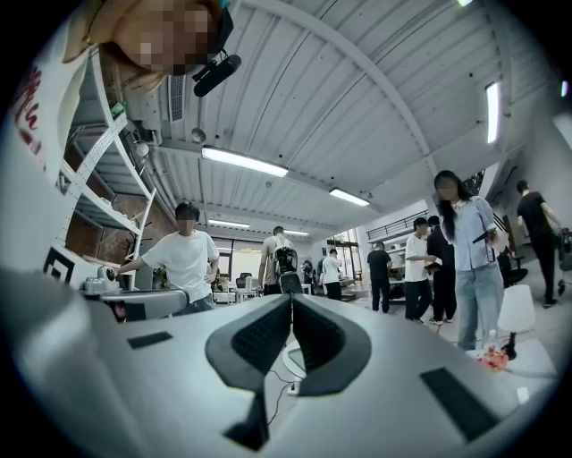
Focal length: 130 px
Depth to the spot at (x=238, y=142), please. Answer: 1801 millimeters
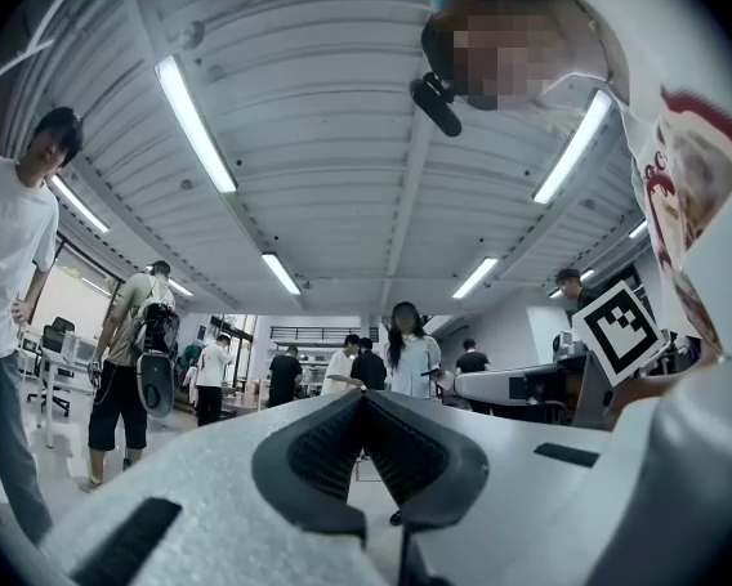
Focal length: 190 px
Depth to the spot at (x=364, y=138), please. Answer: 1475 millimeters
